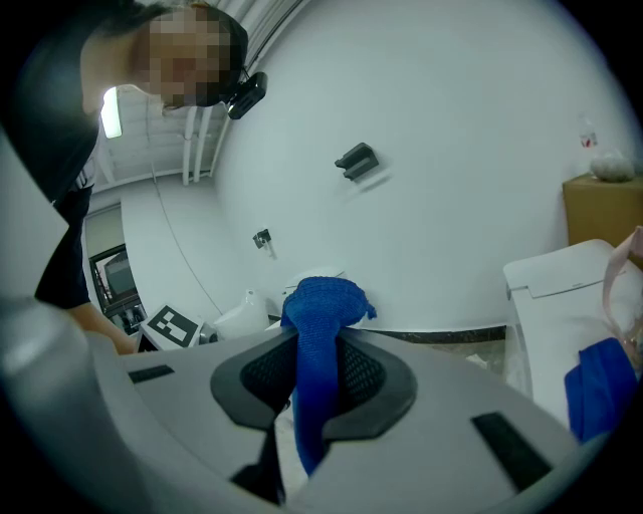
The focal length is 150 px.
> dist the spot at pixel (x=223, y=224) to the spot at pixel (x=226, y=243)?
[A] 0.17 m
[B] 0.61 m
[C] 0.32 m
C
> Check: the spot at pixel (x=369, y=278) nearer than 0.4 m to camera?
[A] No
[B] Yes
A
> Taking depth into account, what's the distance between the spot at pixel (x=369, y=278) and the spot at pixel (x=341, y=272)?
[A] 0.13 m
[B] 0.05 m
[C] 0.22 m
[D] 0.08 m
C
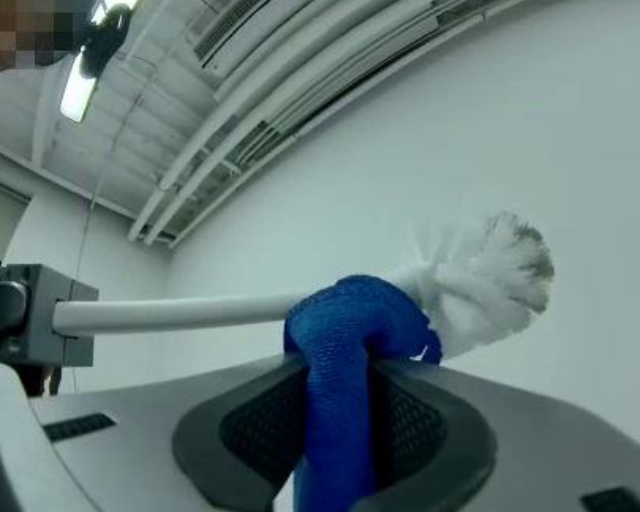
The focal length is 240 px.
> dist the spot at pixel (x=155, y=286) to the cloth at (x=334, y=424)?
[A] 2.70 m
[B] 1.79 m
A
> Check: the spot at pixel (x=133, y=245) nearer than 1 m to camera?
[A] Yes
[B] No
B
> Taking depth into account, what's the distance between the spot at pixel (x=331, y=195) and the spot at pixel (x=438, y=26)?
[A] 0.34 m
[B] 0.64 m
[C] 1.20 m
C
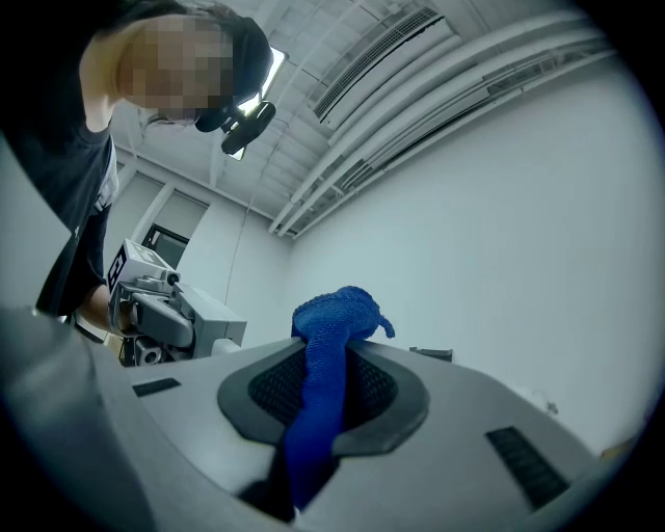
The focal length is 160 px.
> dist the spot at pixel (x=296, y=300) to the spot at pixel (x=442, y=282)?
[A] 2.71 m
[B] 1.55 m
[C] 0.89 m
B
> Check: the spot at pixel (x=278, y=311) nearer than 4.9 m to camera?
[A] No
[B] Yes
B
> Taking depth into account, what's the distance between the spot at pixel (x=471, y=318) and the spot at pixel (x=299, y=160)?
[A] 3.30 m
[B] 5.16 m
[C] 2.11 m
C
